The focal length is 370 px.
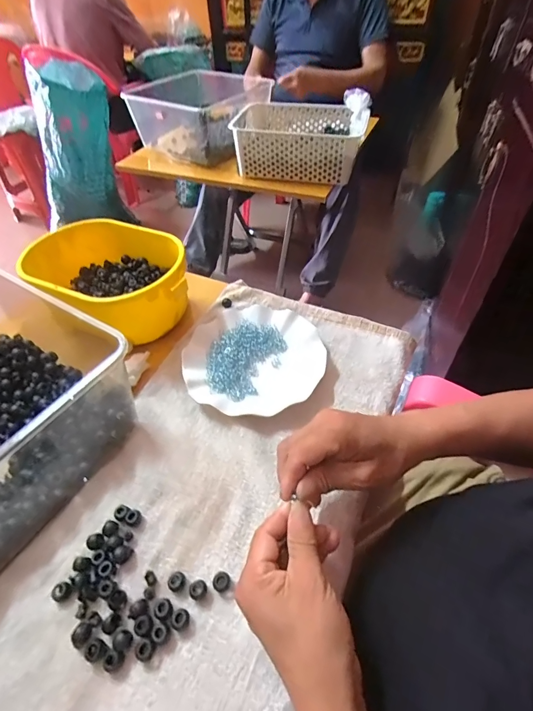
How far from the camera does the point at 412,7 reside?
1328 mm

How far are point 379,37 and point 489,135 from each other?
676 mm

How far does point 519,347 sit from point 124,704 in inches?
33.05

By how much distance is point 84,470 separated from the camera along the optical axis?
38.4cm

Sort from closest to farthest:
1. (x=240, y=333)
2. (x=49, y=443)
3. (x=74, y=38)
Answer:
(x=49, y=443) < (x=240, y=333) < (x=74, y=38)

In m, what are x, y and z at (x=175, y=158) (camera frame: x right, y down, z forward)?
(-0.254, -0.548, 1.019)

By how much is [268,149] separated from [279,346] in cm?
56.8

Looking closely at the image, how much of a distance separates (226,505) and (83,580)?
0.461 feet

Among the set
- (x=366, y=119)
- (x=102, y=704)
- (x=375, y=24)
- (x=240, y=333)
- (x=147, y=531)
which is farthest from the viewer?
(x=375, y=24)

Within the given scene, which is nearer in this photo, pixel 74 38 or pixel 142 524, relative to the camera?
pixel 142 524

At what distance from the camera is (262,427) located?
429mm

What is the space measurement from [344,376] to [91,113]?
145.0 centimetres

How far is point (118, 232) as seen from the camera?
572 millimetres

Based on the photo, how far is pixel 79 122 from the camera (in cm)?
132.9

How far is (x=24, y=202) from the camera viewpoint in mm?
1812

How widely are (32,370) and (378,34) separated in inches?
64.21

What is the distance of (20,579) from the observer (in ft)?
1.107

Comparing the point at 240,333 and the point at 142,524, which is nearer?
the point at 142,524

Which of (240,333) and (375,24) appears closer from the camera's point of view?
(240,333)

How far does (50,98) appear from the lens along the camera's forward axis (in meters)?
1.245

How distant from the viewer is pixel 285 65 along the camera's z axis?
1.434 metres

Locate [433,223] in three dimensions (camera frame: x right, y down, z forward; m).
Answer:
(0.567, -0.448, 1.243)

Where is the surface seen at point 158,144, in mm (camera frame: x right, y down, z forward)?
(-319, -625, 1087)
